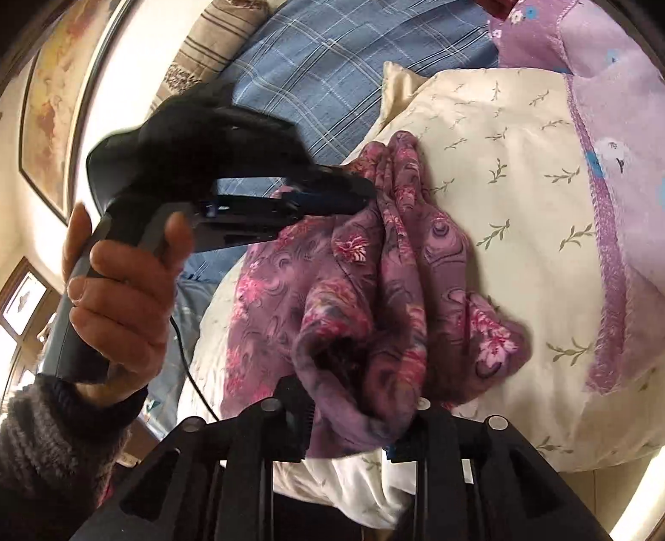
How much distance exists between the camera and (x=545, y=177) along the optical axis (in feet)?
0.375

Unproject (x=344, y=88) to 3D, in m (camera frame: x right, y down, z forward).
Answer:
(0.021, -0.349, 0.413)

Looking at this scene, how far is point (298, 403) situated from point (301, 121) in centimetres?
53.3

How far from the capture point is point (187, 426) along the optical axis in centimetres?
6.6

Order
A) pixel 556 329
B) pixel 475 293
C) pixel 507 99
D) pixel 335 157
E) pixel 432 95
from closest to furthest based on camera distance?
pixel 556 329 → pixel 475 293 → pixel 507 99 → pixel 432 95 → pixel 335 157

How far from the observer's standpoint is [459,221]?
155 millimetres

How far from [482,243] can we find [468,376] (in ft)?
0.252

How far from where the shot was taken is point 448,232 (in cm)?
14.2

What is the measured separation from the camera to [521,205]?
12.2 centimetres

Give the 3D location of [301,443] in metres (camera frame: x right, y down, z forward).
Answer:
(-0.011, 0.056, 0.071)

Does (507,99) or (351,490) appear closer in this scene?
(351,490)

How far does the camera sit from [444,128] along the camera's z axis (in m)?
0.234

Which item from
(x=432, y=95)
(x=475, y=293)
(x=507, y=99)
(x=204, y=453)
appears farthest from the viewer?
(x=432, y=95)

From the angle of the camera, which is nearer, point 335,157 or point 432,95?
point 432,95

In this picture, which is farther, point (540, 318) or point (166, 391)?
point (166, 391)

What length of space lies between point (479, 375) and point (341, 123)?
0.488 m

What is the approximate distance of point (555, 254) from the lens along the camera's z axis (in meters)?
0.096

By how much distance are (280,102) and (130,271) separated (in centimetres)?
51.8

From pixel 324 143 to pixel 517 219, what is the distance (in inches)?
17.42

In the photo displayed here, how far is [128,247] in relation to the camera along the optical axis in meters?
0.094

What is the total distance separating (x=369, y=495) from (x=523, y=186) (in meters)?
0.218

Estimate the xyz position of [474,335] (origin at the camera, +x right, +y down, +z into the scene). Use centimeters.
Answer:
(6.7, 3.0, 10.9)

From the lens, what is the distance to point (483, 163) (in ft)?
0.526
